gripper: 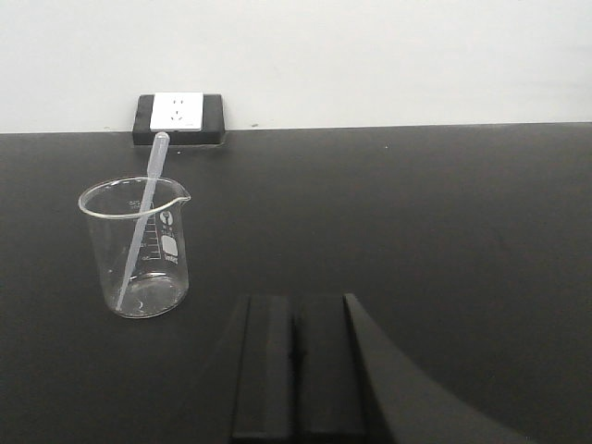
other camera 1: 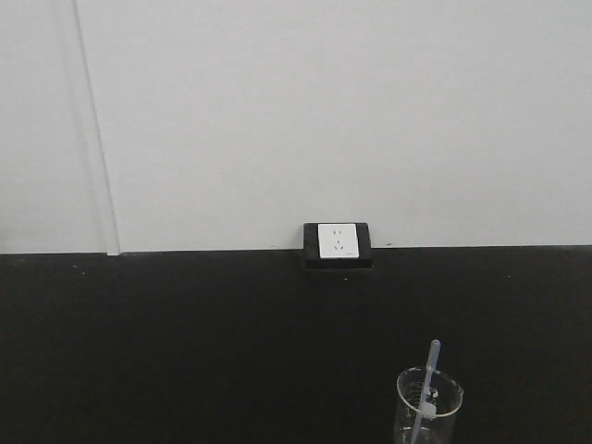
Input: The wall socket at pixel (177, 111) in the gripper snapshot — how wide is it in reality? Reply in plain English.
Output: I'd estimate 3.4 in.
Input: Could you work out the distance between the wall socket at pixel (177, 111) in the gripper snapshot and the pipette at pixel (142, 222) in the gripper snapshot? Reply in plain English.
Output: About 20.3 in, straight-line.
